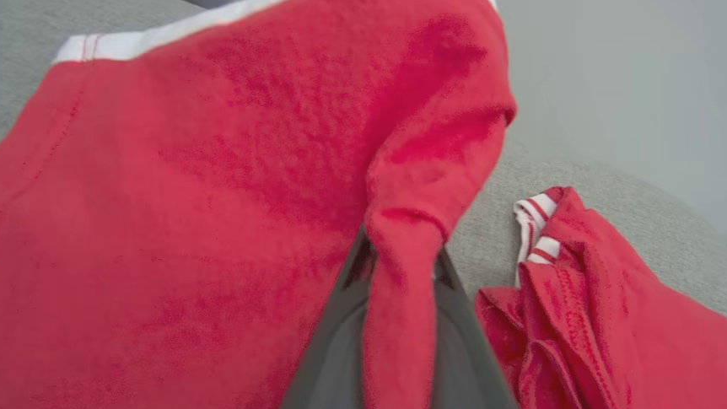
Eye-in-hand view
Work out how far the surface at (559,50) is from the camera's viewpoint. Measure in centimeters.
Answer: about 49.0 cm
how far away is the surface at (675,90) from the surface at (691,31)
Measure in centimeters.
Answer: about 8.4 cm
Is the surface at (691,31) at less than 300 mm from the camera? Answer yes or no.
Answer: no
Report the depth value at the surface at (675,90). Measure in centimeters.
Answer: about 49.6 cm
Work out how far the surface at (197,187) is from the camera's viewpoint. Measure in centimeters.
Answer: about 15.4 cm
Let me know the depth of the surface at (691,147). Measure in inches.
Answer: about 22.1 in
